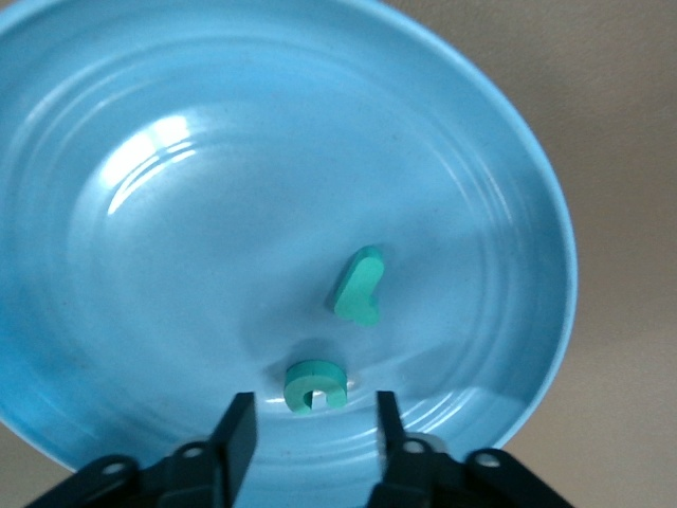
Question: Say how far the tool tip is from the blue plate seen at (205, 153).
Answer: The gap from the gripper tips to the blue plate is around 10.7 cm.

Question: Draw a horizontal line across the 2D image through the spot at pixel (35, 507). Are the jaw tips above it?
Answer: Yes.

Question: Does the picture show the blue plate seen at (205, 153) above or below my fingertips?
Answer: The blue plate seen at (205, 153) appears above the fingertips in the picture.

